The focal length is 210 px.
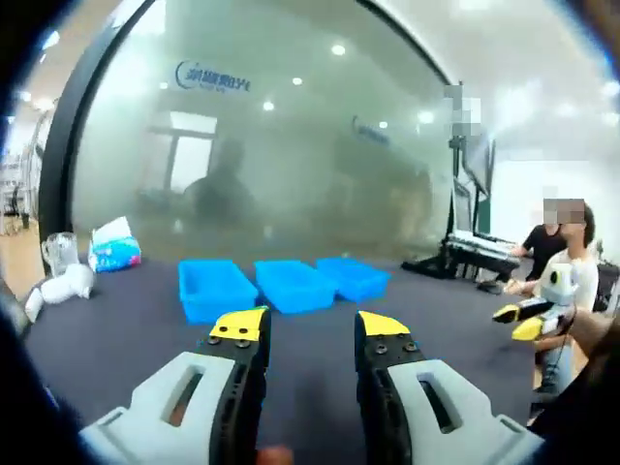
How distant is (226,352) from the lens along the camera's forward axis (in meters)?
0.060

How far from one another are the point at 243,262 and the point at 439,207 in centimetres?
125.2

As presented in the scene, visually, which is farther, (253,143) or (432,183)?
(432,183)

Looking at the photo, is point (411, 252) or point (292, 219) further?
point (411, 252)

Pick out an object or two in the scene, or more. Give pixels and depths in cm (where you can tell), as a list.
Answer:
- clear cup (60, 252)
- monitor stand (475, 242): 60.4 cm
- tissue pack (116, 252)
- seated person (572, 262)
- white bottle (68, 284)
- frosted glass wall (291, 145)

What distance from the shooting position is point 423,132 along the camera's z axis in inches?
39.75

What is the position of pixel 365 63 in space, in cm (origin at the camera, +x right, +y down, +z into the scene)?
(22.3, -73.5, 70.8)

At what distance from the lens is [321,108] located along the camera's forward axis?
24.87 inches

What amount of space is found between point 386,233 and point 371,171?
29.6cm

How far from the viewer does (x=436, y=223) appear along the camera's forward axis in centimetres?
121.8

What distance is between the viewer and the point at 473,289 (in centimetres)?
51.8

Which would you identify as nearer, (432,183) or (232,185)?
(232,185)

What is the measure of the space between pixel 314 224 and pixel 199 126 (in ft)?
1.556

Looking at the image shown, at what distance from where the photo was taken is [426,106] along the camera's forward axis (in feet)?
3.336

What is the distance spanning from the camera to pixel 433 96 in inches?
42.05

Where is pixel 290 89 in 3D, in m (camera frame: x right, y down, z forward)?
(-0.086, -0.435, 0.558)

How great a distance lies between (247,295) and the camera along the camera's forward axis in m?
0.283

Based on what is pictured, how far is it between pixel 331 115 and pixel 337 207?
0.335m
